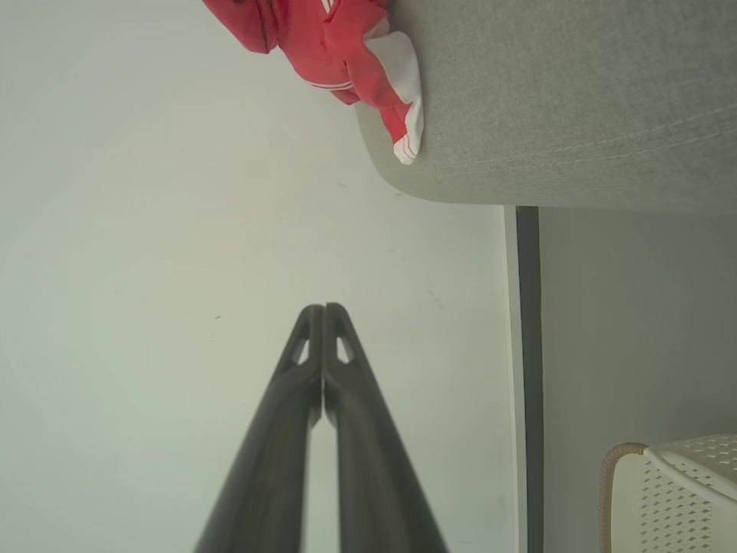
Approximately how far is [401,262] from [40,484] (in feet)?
2.308

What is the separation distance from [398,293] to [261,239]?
0.235 metres

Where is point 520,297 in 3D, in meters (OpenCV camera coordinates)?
(0.251, 0.036, 0.642)

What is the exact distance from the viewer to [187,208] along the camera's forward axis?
21.43 inches

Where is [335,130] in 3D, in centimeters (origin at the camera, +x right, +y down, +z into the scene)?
(-5.0, -21.7, 57.4)

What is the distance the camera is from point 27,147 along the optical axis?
1.623 feet

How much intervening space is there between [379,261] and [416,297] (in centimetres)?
8.6

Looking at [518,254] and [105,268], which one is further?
[518,254]

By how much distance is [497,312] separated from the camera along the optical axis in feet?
2.139

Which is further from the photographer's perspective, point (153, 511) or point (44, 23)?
point (153, 511)

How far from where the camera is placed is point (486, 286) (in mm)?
644

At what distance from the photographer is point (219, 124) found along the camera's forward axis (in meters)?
0.540

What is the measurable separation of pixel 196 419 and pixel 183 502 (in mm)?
157

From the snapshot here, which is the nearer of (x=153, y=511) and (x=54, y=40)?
(x=54, y=40)

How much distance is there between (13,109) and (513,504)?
41.09 inches

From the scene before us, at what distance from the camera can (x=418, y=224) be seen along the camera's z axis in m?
0.615

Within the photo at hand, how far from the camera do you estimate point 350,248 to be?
1.961 ft

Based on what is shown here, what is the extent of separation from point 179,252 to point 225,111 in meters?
0.215

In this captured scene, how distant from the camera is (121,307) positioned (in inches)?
21.32

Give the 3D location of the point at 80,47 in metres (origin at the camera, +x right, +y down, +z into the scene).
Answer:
(-0.394, -0.316, 0.492)

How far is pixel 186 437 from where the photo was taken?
22.73 inches
